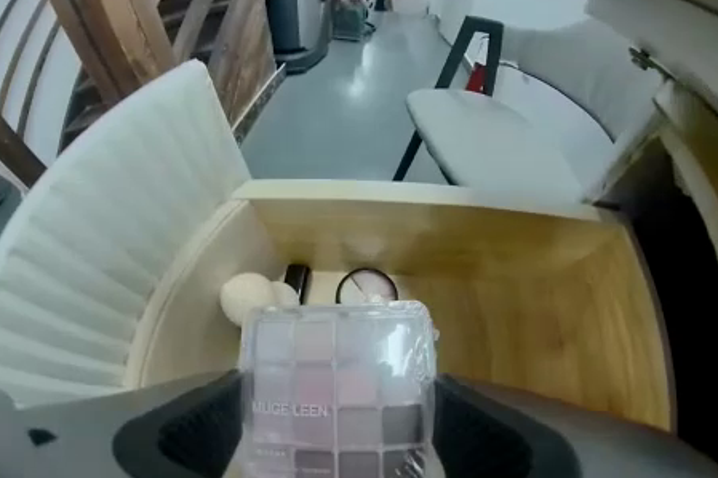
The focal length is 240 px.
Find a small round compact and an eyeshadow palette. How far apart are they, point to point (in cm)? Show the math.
Small round compact: at (360, 286), depth ≈ 19.5 cm
Eyeshadow palette: at (336, 381), depth ≈ 8.5 cm
Gap in the image plane ≈ 2.9 cm
Depth gap = 19.5 - 8.5 = 11.0 cm
Distance = √(gap in the image plane² + depth gap²) = √(2.9² + 11.0²) = 11.4 cm
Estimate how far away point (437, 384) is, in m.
0.08
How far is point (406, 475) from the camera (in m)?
0.07
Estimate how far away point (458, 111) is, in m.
0.49
